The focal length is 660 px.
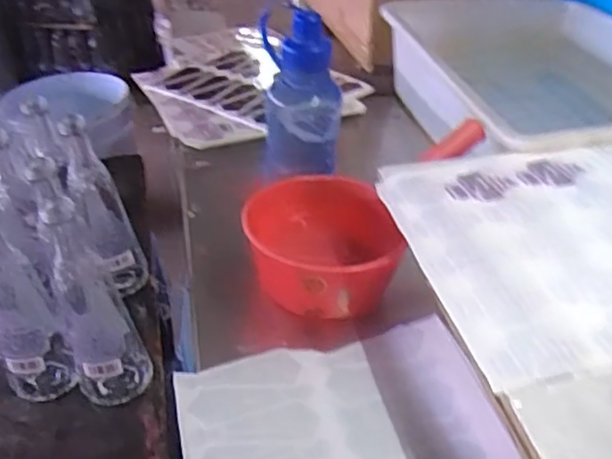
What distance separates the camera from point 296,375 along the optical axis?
0.592 meters

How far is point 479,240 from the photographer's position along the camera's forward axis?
0.590 m

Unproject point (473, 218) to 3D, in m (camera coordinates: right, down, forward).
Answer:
(0.160, -0.010, 0.623)

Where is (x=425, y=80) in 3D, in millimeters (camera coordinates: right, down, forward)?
(187, -232, 1027)

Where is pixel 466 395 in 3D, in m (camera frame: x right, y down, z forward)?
(0.137, 0.142, 0.556)

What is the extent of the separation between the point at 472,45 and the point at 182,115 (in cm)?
53.9

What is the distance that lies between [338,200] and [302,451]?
0.299 m

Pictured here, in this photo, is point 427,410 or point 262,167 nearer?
point 427,410

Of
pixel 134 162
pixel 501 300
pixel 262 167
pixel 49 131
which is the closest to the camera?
pixel 501 300

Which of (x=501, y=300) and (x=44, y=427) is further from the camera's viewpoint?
(x=44, y=427)

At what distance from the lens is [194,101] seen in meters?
1.049

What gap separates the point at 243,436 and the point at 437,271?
215 mm

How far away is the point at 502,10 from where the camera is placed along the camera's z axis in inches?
45.56

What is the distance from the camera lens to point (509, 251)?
1.889 feet

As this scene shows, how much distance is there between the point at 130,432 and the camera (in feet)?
1.987

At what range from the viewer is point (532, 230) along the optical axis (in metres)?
0.604

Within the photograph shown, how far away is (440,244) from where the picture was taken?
58.2cm

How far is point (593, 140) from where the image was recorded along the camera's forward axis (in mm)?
744

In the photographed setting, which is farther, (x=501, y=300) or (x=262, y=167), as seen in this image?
(x=262, y=167)

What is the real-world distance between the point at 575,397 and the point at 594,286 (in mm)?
128

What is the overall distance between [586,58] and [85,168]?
858 millimetres

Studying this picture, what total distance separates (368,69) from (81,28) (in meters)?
1.437

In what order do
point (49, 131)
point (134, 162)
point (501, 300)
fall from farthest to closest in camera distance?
1. point (134, 162)
2. point (49, 131)
3. point (501, 300)
